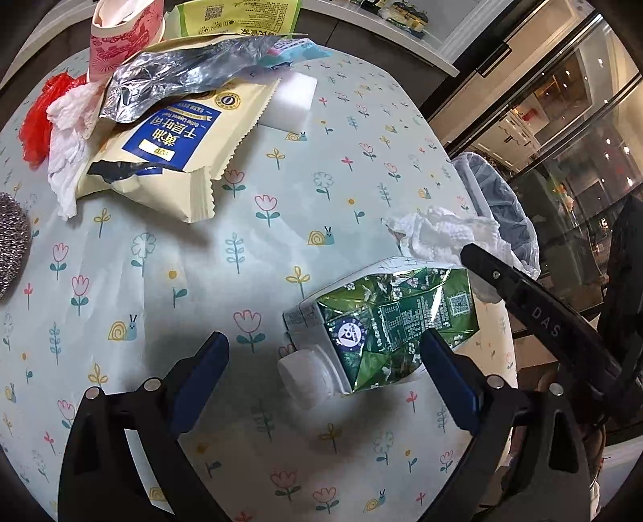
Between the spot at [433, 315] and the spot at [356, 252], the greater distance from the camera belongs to the spot at [356, 252].
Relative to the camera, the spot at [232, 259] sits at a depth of 13.7cm.
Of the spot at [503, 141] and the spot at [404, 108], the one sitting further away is the spot at [503, 141].
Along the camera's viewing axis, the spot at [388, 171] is 22.3cm out.
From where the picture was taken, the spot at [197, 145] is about 9.5cm away.
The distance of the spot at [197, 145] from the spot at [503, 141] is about 359.2cm.
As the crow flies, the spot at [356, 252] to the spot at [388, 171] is 10.4cm.
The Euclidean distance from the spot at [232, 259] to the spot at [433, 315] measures 11.6cm.
